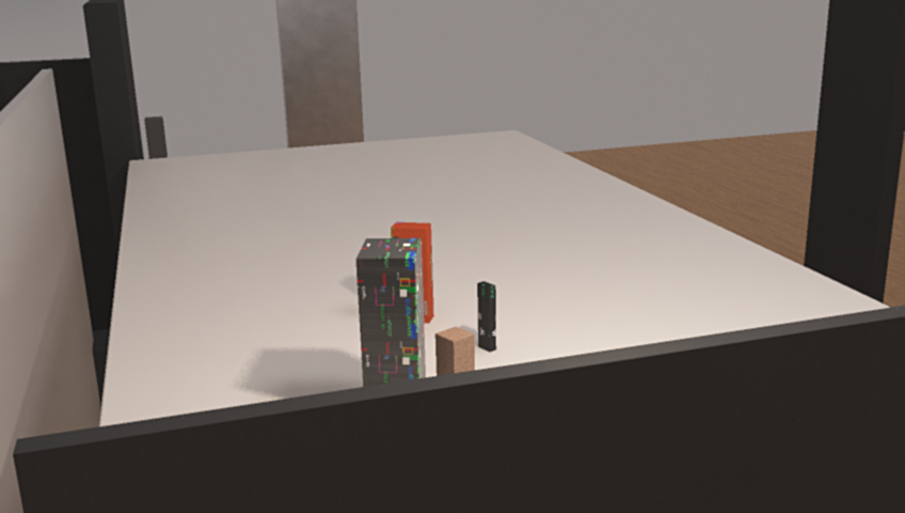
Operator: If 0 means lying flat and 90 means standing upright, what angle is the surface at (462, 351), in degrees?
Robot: 90 degrees
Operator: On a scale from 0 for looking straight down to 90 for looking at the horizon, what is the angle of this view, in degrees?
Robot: 72 degrees
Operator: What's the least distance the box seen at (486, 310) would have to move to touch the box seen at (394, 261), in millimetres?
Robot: 115 mm
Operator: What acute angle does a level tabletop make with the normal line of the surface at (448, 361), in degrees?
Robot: 0 degrees
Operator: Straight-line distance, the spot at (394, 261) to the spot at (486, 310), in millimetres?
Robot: 215 mm
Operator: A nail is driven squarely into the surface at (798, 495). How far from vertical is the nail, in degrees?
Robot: 90 degrees
